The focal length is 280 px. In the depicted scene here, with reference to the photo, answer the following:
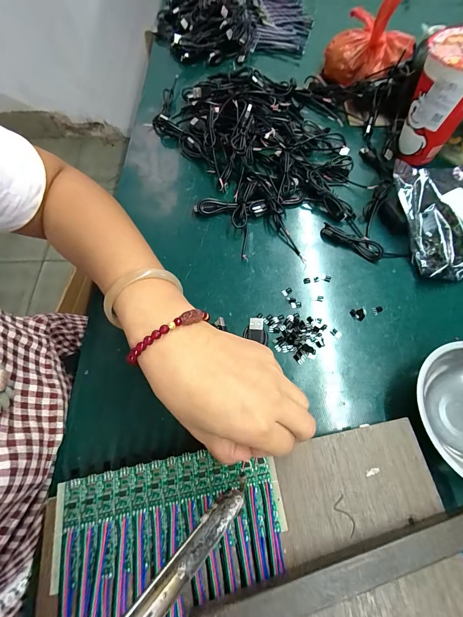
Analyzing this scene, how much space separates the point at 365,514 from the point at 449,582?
0.224 ft

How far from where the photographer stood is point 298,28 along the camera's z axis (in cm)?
59.2

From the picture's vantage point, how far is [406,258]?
352mm

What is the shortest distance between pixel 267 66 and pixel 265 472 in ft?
2.336

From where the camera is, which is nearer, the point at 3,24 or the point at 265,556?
the point at 265,556

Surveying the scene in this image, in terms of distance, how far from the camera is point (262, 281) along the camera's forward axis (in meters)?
0.341

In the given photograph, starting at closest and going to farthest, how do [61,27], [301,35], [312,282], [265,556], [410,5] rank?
[265,556], [312,282], [301,35], [410,5], [61,27]

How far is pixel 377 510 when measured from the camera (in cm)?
21.6

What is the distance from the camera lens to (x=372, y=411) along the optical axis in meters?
0.276

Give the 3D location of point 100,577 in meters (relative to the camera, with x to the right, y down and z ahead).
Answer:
(-0.088, 0.184, 0.205)

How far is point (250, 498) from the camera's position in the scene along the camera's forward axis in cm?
22.2

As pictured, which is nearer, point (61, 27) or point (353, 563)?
point (353, 563)

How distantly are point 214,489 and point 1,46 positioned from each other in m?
1.700

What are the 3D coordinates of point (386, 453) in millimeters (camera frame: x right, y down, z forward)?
(132, 122, 231)

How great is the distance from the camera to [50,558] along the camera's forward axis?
0.211m

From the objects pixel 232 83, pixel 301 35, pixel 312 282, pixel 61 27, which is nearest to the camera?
pixel 312 282

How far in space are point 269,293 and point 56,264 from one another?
120.0cm

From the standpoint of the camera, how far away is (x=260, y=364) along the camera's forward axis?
198 mm

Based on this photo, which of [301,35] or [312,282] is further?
[301,35]

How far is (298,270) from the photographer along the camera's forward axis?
0.346 m

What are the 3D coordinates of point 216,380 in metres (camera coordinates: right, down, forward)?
(-0.008, 0.046, 0.181)

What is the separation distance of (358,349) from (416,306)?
100 mm

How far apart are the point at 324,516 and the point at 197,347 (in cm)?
16.6
